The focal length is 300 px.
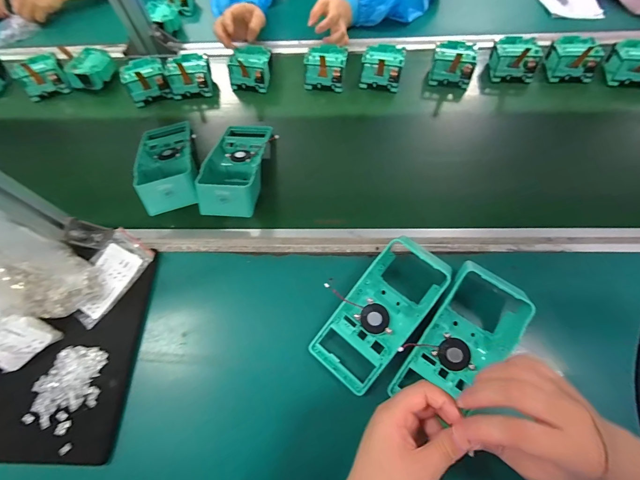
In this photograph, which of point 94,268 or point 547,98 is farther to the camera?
point 547,98

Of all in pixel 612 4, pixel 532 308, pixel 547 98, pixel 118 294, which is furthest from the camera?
pixel 612 4

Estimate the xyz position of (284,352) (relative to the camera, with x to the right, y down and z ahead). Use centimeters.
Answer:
(-4.7, 15.0, 39.7)

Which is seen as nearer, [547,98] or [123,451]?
[123,451]

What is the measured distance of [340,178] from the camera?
704 millimetres

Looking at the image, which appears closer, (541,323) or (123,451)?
(123,451)

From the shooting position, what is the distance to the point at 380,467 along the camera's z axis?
214 mm

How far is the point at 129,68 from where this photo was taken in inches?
22.01

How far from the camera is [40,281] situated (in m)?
0.38

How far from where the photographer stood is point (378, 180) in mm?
700

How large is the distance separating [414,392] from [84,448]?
36.5 centimetres

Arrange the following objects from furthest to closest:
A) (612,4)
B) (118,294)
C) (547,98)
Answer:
(612,4) → (547,98) → (118,294)

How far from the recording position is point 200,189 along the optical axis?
1.391 ft

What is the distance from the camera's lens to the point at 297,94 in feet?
1.88

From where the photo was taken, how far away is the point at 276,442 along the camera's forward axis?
0.36 m

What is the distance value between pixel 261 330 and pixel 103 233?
0.28 metres

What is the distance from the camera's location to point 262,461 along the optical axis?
34.3cm

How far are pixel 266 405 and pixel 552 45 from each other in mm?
761

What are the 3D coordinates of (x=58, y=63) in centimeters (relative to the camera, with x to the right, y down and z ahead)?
(-51.8, -35.1, 59.1)

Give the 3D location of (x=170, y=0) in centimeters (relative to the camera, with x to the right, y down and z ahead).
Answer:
(-33.2, -53.2, 66.2)

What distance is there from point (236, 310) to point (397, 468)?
0.26m

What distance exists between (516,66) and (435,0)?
0.942 feet

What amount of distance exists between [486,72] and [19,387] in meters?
0.88
